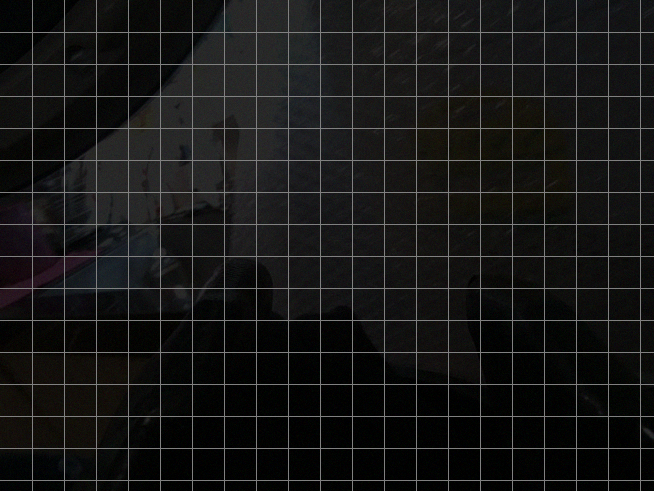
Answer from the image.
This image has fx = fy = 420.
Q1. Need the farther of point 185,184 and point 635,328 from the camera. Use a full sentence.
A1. Depth comparison of point 185,184 and point 635,328: the farther is point 185,184.

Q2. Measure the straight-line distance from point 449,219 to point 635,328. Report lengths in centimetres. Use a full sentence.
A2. Taking depth into account, point 449,219 and point 635,328 are 11.0 cm apart.

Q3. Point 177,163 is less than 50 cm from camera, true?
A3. nope

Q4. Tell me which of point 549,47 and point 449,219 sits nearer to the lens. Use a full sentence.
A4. Between point 549,47 and point 449,219, the lens is nearest to point 549,47.

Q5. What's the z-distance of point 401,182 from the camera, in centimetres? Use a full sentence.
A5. Point 401,182 is at a depth of 22.5 cm.

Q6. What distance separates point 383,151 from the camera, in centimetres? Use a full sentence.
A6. The depth of point 383,151 is 22.2 cm.

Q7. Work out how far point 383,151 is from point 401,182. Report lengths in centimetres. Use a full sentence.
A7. Point 401,182 lies at a distance from point 383,151 of about 1.9 cm.

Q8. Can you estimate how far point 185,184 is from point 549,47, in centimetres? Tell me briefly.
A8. Straight-line distance, point 549,47 to point 185,184: 85.7 cm.

